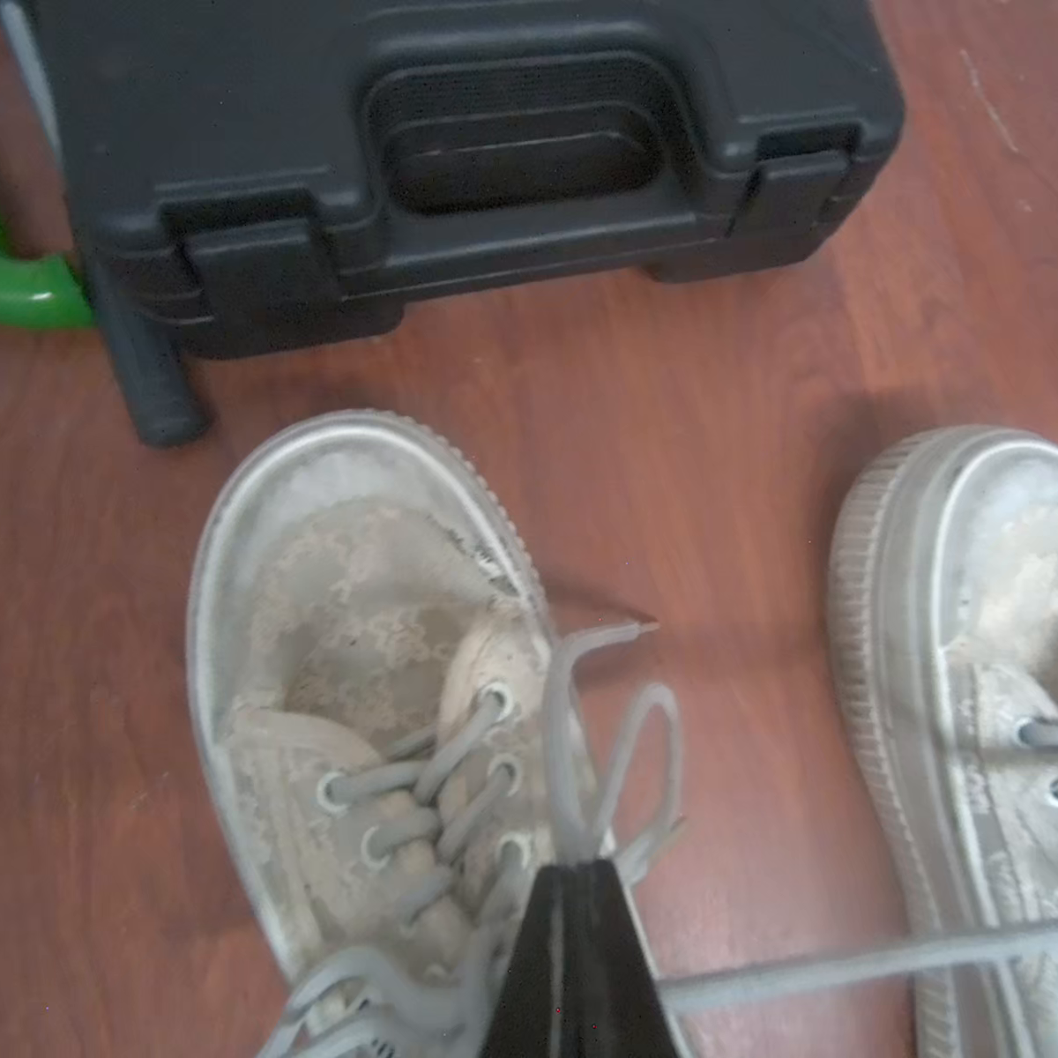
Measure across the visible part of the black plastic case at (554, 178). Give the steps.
Actual size ≈ 22.1 cm
Edge pixels: (66, 178), (873, 178)
Size in the image = 873 - 66 = 807 px
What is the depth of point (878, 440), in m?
0.230
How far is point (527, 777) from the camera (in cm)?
13.8
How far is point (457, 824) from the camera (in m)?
0.129
